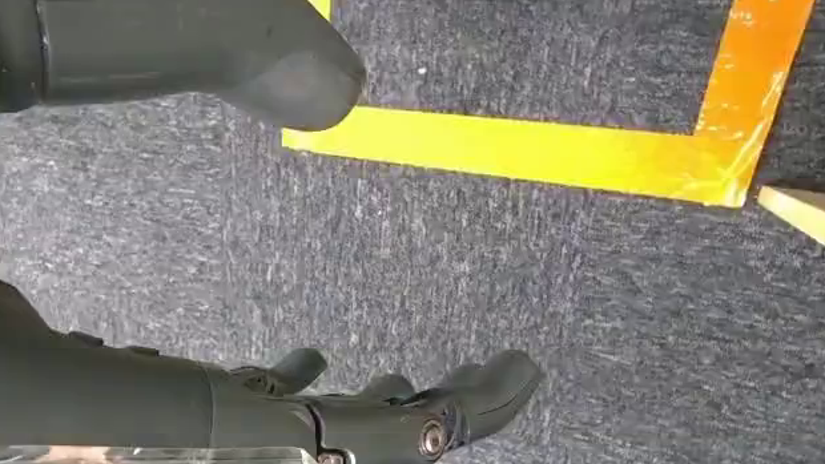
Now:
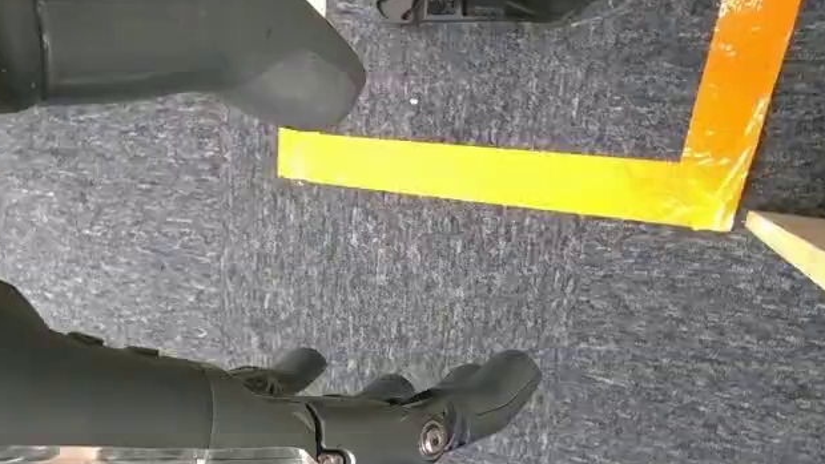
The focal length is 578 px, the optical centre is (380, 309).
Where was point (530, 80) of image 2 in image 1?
[541, 49]
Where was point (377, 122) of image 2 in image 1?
[383, 92]
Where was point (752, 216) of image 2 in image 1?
[766, 191]
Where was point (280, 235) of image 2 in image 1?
[283, 207]
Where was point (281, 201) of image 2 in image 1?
[284, 172]
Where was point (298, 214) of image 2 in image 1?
[302, 185]
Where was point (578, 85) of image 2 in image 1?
[591, 54]
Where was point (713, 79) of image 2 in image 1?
[730, 49]
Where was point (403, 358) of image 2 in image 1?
[406, 332]
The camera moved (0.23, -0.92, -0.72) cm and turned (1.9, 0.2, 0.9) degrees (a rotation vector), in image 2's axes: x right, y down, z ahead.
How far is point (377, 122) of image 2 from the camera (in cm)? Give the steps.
Match in image 1: (383, 92)
Lens distortion: small
Without the rotation = (383, 92) rotated by (-1.9, -0.2, -0.9) degrees = (378, 114)
Disparity in y = 114 − 122 = -8 px, too small to triangulate
Estimated depth ≈ 72.7 cm
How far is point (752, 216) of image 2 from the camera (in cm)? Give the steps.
Match in image 1: (766, 191)
Lens distortion: small
Without the rotation = (766, 191) rotated by (-1.9, -0.2, -0.9) degrees = (759, 205)
Disparity in y = 205 − 216 = -11 px
Pixels from centre = 205 − 309 = -104 px
Depth = (focal length × move down − pixels from centre × move ahead) ÷ disparity = (578 × (-0.92) − (-104) × (-0.72)) ÷ (-11) = (-531.76 − 74.88) ÷ (-11) = -606.64 ÷ (-11) = 55.1 cm
